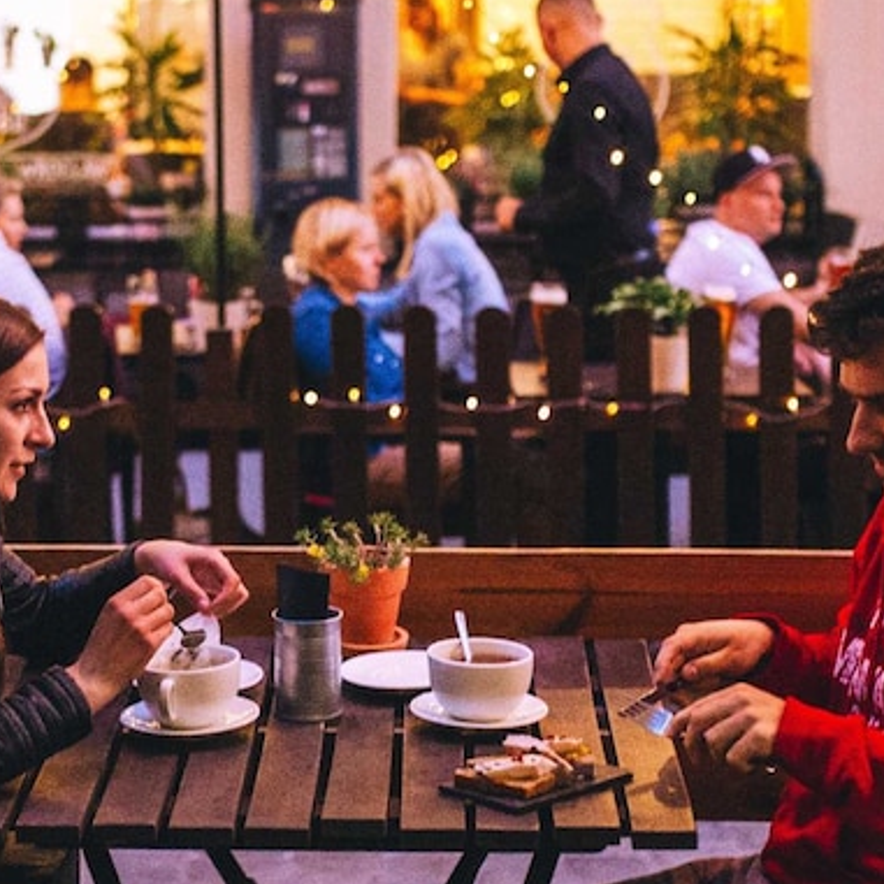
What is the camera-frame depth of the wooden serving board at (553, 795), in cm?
227.7
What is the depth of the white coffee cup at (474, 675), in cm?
252.9
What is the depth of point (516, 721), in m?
2.561
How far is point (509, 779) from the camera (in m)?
2.291
